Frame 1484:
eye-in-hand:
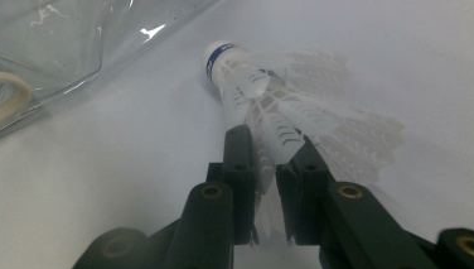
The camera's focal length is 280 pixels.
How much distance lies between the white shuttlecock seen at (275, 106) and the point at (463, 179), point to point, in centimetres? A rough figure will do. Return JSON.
{"estimate_cm": 9}
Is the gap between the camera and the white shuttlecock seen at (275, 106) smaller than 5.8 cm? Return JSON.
{"estimate": false}
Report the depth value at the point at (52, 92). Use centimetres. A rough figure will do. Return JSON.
{"estimate_cm": 19}
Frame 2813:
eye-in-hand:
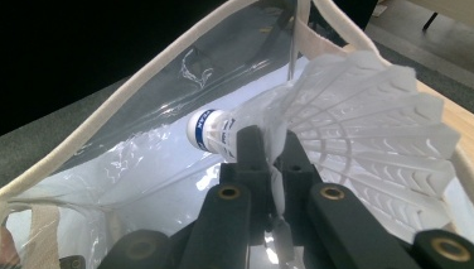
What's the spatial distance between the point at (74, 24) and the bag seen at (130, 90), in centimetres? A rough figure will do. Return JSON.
{"estimate_cm": 106}
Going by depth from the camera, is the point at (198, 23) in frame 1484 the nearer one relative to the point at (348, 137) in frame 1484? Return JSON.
{"estimate": false}
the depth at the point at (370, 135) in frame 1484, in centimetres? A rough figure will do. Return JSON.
{"estimate_cm": 12}
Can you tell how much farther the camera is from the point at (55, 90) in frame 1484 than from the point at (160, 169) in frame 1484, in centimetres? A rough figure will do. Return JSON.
{"estimate_cm": 4}
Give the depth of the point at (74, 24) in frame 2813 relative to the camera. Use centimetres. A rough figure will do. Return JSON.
{"estimate_cm": 98}
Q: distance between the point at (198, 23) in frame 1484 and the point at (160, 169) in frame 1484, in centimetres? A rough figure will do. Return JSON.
{"estimate_cm": 11}
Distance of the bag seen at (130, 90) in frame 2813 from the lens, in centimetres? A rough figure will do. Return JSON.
{"estimate_cm": 15}
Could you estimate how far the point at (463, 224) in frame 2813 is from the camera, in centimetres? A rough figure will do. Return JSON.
{"estimate_cm": 28}
